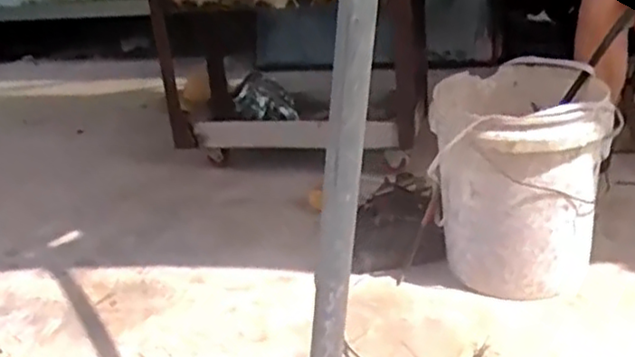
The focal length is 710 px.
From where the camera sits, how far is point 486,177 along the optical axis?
1230mm

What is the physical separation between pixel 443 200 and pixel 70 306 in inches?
31.54

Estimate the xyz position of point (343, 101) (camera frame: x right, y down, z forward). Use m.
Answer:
(0.022, -0.067, 0.612)

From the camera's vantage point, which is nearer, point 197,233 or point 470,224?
point 470,224

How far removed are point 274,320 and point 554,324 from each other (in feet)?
1.67

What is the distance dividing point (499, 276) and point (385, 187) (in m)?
0.43

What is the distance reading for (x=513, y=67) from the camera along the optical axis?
4.587ft

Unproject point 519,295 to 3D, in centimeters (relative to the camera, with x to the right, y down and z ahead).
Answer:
(37.1, 21.4, 129.8)

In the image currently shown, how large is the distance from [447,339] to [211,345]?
17.87 inches

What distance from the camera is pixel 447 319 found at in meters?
1.33

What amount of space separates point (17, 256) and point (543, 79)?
126.0 centimetres

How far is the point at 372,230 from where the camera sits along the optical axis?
1521 millimetres

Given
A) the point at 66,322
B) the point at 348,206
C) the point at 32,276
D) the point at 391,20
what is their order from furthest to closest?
the point at 391,20, the point at 32,276, the point at 66,322, the point at 348,206

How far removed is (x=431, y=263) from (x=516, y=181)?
31.9 cm

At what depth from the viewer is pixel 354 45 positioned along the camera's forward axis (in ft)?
1.94

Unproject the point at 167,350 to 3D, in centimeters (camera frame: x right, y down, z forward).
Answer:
(-29.0, 33.3, 137.1)

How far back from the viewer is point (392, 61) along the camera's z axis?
1847 mm

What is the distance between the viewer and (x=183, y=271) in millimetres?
1522

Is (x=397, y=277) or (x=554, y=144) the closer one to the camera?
(x=554, y=144)

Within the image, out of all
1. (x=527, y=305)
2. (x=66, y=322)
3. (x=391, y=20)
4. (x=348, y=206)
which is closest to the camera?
(x=348, y=206)

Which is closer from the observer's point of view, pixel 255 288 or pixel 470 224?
pixel 470 224

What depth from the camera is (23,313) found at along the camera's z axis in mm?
1507

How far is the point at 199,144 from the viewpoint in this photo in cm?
200.1
